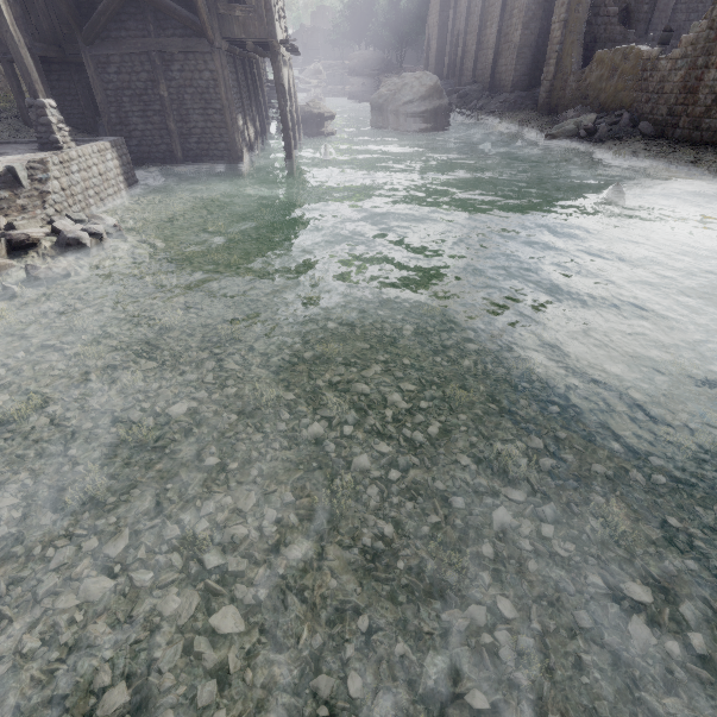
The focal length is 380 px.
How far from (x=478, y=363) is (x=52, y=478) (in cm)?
573

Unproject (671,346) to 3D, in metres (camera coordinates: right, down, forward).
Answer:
(5.25, -0.20, 6.46)

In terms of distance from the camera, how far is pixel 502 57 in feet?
103

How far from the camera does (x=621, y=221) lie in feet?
38.9

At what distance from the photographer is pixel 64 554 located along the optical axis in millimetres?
3409

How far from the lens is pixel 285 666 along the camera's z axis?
2862 millimetres

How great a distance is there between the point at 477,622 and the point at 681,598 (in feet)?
6.06

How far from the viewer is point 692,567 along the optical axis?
11.6ft

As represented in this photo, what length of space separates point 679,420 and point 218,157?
734 inches

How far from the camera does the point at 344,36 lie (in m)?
76.4

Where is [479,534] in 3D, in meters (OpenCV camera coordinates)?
(1.20, 1.75, 3.78)

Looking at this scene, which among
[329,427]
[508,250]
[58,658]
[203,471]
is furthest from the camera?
[508,250]

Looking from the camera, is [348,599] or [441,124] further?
[441,124]

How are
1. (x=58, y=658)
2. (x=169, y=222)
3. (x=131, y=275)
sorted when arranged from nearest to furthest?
(x=58, y=658)
(x=131, y=275)
(x=169, y=222)

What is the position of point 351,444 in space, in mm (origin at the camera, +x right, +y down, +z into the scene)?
(-89, 1051, 4655)

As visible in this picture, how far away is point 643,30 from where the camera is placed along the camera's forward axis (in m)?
28.2

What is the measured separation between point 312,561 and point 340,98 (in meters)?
60.0

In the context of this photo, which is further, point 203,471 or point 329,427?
point 329,427

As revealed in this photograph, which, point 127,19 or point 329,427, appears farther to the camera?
point 127,19

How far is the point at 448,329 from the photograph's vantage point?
6.91 m

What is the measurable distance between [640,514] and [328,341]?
451 centimetres

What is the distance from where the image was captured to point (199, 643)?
2943 mm

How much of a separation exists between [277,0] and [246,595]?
2329 centimetres
